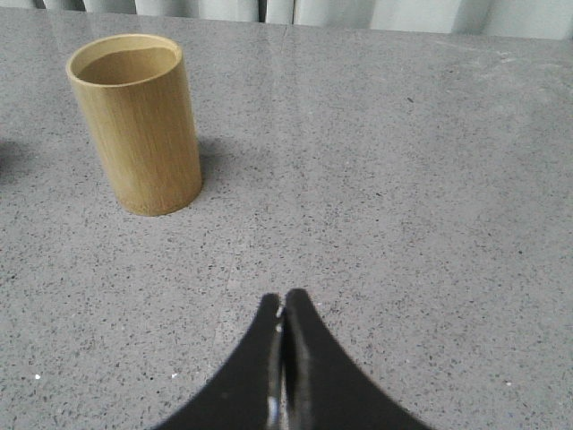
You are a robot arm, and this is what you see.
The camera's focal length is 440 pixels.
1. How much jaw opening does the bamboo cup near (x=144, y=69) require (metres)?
0.075m
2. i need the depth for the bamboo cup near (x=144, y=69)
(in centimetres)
36.0cm
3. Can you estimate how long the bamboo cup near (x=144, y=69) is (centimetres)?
14.5cm
